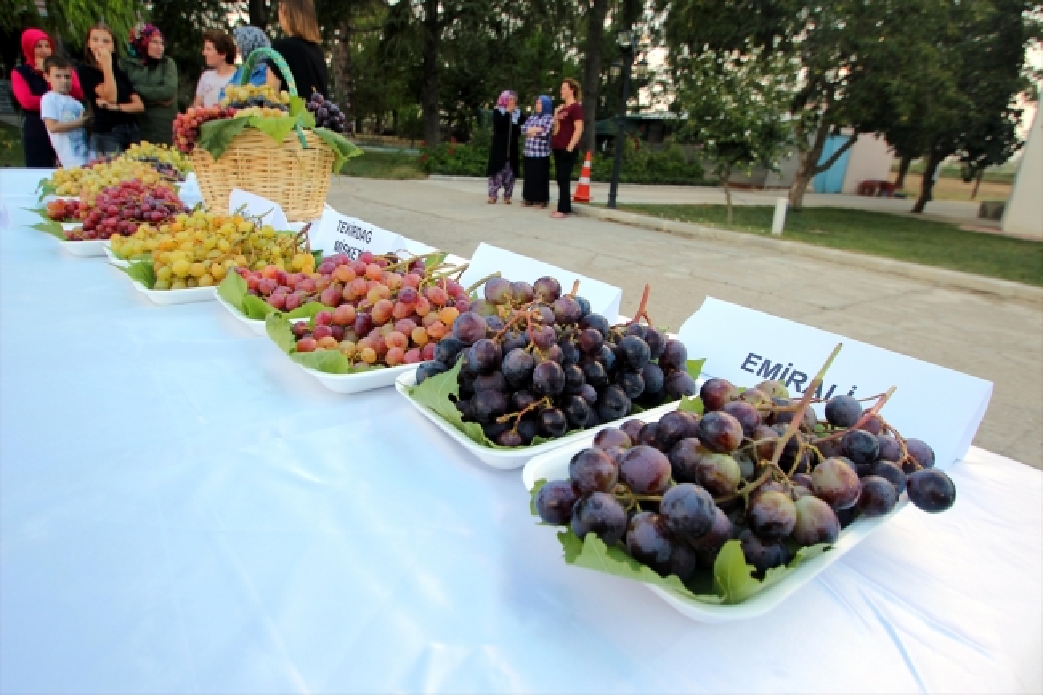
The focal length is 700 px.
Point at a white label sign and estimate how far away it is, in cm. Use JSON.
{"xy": [851, 371], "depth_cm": 58.5}
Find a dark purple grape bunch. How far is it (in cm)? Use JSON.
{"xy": [738, 479], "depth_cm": 39.4}
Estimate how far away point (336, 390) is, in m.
0.609
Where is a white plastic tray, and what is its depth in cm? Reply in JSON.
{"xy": [695, 607], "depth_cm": 36.9}
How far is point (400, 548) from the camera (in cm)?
44.1
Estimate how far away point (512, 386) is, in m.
0.498
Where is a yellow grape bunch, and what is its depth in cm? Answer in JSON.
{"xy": [207, 247], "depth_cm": 82.2}
